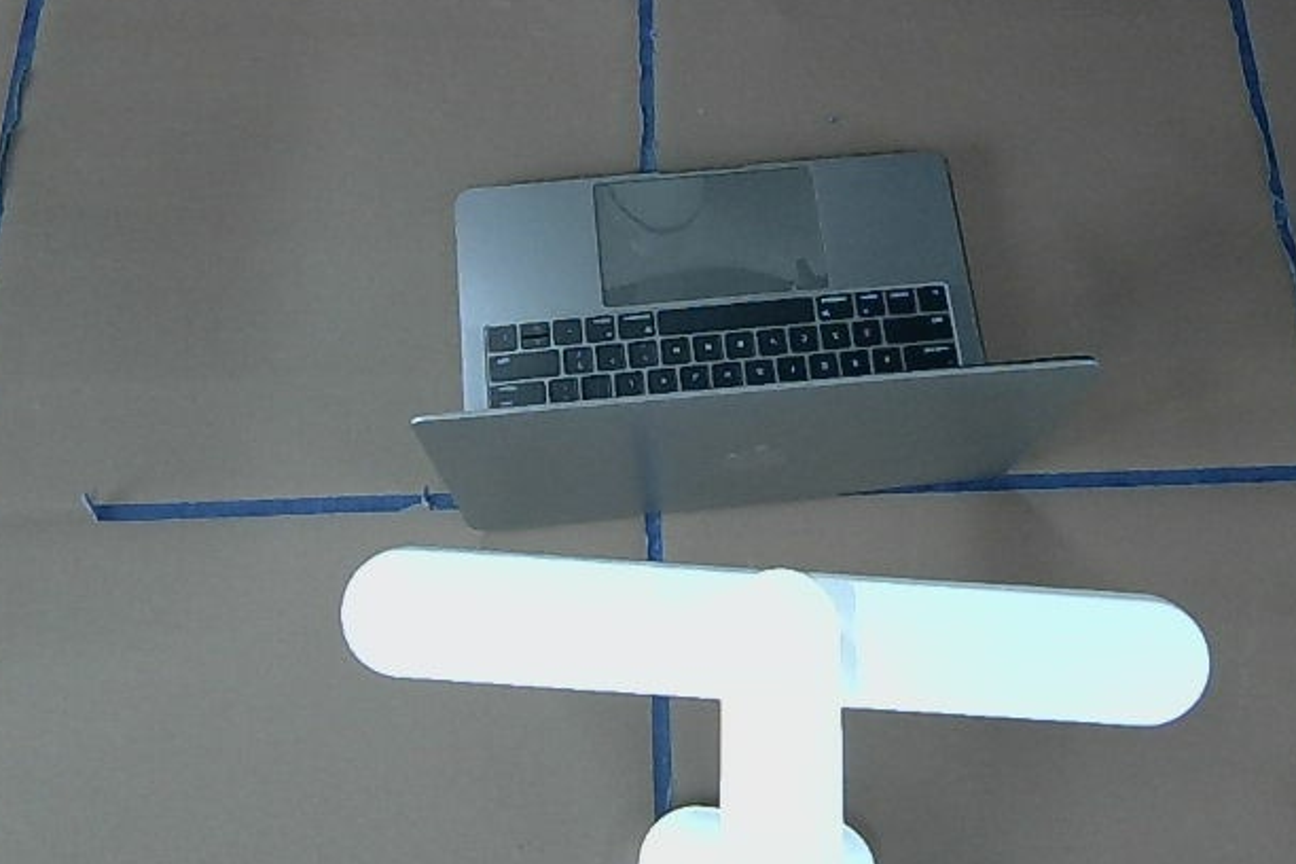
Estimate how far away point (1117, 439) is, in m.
0.858
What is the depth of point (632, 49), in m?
0.960
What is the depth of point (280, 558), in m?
0.809
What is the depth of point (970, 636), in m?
0.465
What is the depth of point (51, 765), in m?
0.760
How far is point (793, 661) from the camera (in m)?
0.459
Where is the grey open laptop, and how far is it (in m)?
(579, 371), 0.852 m
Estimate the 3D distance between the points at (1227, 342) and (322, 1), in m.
0.618
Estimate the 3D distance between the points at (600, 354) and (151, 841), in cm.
34.7
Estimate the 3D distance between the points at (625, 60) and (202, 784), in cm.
50.0
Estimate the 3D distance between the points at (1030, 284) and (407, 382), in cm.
38.1
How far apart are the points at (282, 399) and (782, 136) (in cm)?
34.6
